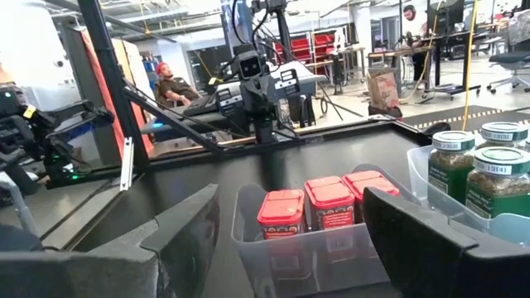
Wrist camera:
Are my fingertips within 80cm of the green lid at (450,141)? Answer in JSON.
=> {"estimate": true}
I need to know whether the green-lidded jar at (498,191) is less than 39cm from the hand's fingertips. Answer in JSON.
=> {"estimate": true}
